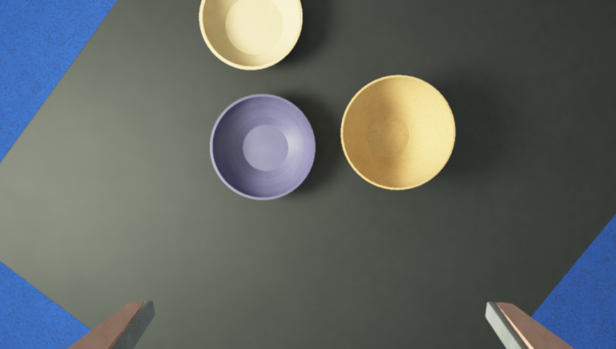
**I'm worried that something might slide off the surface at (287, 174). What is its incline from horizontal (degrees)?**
around 38 degrees

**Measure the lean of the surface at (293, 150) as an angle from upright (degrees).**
around 57 degrees

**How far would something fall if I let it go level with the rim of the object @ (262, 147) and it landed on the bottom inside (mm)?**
around 24 millimetres

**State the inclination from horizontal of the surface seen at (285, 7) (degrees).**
around 39 degrees

